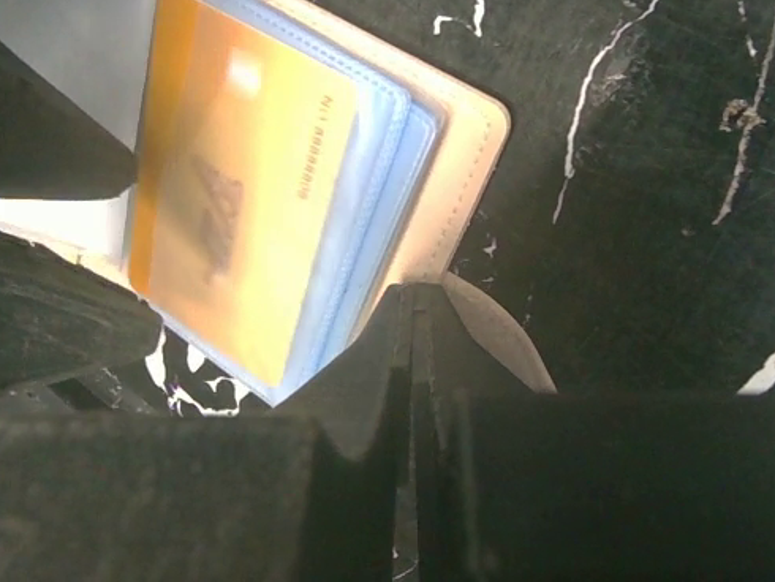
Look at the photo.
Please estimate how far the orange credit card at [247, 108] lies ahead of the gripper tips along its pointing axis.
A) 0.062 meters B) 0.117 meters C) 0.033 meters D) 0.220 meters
C
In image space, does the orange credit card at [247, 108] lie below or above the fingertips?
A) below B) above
B
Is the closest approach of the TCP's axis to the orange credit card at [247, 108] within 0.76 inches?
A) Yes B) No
B
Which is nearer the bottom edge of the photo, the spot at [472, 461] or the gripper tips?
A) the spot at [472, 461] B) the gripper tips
A
